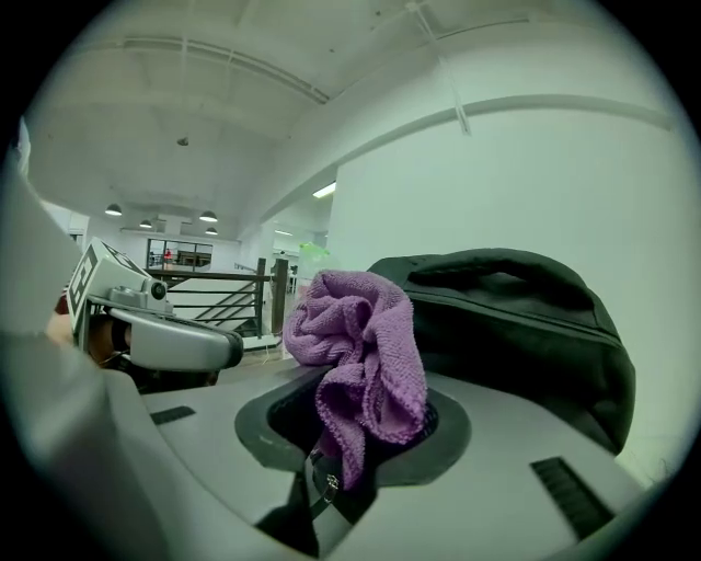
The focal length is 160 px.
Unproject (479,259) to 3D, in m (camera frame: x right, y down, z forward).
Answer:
(0.081, -0.015, 0.092)

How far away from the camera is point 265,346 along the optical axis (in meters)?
2.081

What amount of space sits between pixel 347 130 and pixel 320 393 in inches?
68.43

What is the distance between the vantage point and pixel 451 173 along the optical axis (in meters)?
0.630

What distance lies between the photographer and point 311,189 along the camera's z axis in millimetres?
1754

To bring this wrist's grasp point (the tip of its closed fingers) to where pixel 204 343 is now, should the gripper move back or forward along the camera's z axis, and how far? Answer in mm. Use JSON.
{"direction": "back", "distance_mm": 27}

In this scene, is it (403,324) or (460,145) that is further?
(460,145)

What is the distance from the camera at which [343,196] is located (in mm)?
1192

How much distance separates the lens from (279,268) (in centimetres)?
223.3

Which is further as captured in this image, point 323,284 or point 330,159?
point 330,159

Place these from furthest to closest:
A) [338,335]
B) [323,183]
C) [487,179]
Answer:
1. [323,183]
2. [487,179]
3. [338,335]

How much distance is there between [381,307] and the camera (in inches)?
3.68

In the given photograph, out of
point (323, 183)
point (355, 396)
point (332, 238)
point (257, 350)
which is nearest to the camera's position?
point (355, 396)

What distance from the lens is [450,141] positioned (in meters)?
0.614

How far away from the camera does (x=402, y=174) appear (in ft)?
2.700

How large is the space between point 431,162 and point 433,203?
0.792ft

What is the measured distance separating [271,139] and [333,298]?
3791 millimetres

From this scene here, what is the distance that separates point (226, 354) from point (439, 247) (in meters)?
0.787

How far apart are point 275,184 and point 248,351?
8.645 feet

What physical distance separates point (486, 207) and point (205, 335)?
0.852m

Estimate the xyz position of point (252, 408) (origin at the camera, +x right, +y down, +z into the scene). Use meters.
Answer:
(-0.040, 0.049, 0.049)

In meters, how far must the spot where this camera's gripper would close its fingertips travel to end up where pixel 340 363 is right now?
0.013

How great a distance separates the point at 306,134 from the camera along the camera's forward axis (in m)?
1.776

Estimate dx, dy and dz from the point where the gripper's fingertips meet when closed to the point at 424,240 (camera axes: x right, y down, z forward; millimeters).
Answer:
(341, -254, 631)

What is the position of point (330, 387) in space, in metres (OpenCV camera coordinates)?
(-0.013, 0.056, 0.080)

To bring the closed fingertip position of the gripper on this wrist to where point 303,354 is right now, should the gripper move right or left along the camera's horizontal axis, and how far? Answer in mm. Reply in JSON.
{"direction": "left", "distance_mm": 25}
